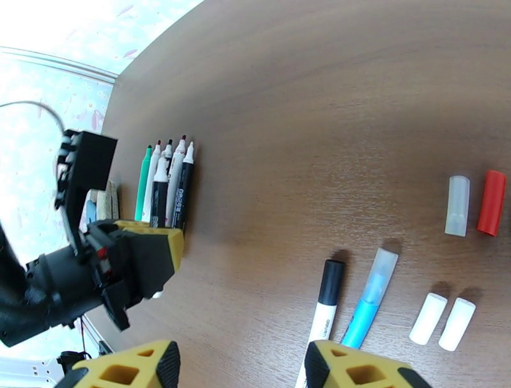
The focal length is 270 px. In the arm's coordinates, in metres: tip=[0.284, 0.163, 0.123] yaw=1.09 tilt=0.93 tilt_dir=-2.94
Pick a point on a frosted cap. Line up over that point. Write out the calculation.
Frosted cap: at (456, 205)
Spot straight below the gripper: (355, 305)
Error right in the picture ≈ 0.079 m
Error up in the picture ≈ 0.059 m
Picture right, in the arm's axes = (cos(yaw), sin(yaw)) = (cos(1.09), sin(1.09)) = (0.462, 0.887)
Picture up, in the arm's axes = (-sin(yaw), cos(yaw)) = (-0.887, 0.462)
Move = error right · picture right + error up · picture up = 0.079 · (0.462, 0.887) + 0.059 · (-0.887, 0.462) = (-0.016, 0.097) m
Goal = tip + move = (0.284, 0.163) + (-0.016, 0.097) = (0.268, 0.260) m
Distance to move = √((-0.016)² + 0.097²) = 0.098 m
Lined up before moving (within 0.02 m)? 0.098 ≥ 0.02, so no
